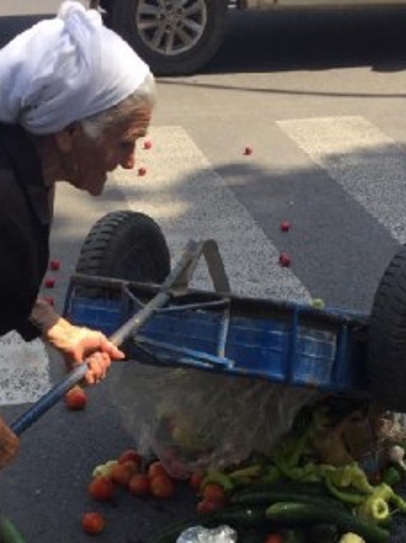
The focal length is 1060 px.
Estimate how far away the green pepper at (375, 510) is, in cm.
363.3
